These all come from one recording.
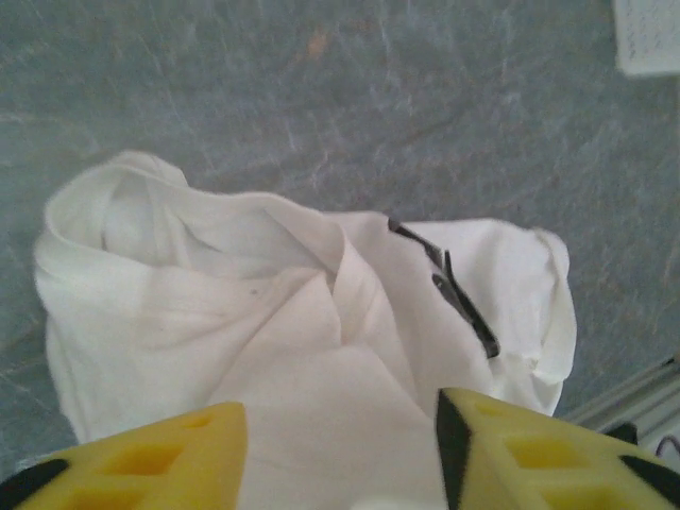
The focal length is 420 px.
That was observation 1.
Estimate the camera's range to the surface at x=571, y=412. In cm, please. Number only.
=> 45
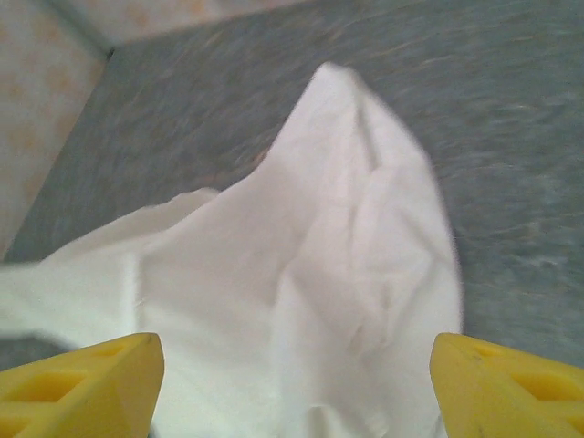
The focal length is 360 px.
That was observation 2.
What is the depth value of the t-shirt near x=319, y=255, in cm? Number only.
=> 34
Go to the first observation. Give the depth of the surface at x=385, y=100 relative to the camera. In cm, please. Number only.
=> 31
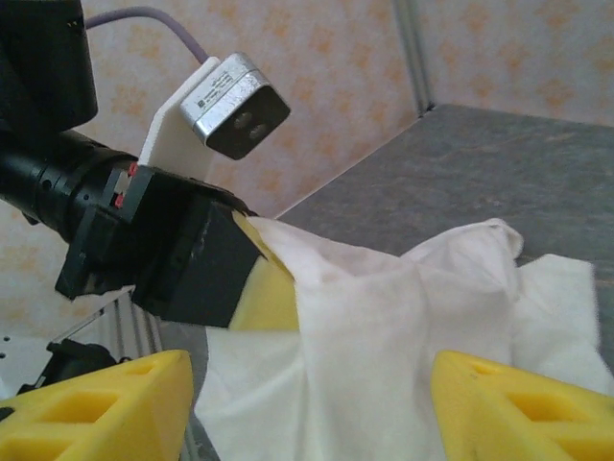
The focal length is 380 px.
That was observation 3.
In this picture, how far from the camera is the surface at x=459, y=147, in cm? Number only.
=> 65
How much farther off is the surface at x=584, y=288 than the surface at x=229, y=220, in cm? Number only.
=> 19
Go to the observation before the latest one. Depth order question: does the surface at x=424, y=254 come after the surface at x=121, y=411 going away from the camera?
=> Yes
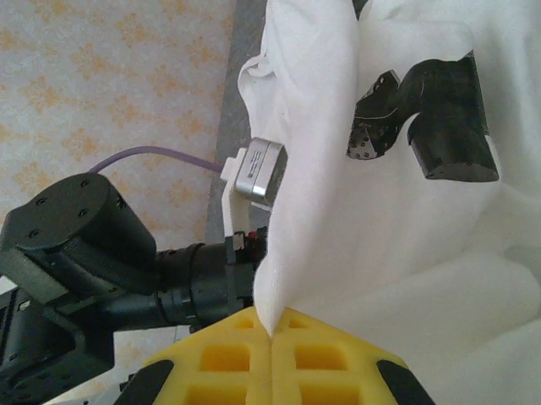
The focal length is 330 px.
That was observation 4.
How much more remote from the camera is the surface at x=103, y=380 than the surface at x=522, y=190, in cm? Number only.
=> 49
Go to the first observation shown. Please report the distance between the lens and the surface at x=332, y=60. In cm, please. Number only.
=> 29
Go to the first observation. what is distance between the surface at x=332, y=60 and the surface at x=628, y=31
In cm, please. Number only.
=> 38
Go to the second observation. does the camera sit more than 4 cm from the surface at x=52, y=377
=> Yes
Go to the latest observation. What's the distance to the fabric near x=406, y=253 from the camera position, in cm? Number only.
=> 17
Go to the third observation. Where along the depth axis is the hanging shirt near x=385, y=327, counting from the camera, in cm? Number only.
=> 15
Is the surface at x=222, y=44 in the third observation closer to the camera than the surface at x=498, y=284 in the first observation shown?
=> No
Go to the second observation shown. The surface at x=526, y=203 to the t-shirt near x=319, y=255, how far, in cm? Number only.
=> 18
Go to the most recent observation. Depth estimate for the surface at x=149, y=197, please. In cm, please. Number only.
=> 65
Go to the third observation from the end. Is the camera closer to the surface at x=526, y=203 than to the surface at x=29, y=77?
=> Yes
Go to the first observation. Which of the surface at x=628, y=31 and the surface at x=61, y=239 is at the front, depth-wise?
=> surface at x=61, y=239
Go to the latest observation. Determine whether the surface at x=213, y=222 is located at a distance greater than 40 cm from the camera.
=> Yes
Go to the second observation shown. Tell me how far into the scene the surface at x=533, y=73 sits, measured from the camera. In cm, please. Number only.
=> 34
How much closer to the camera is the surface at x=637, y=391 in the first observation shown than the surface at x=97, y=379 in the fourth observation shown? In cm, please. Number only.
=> 14
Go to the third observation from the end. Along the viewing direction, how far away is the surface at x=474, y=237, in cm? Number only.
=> 30
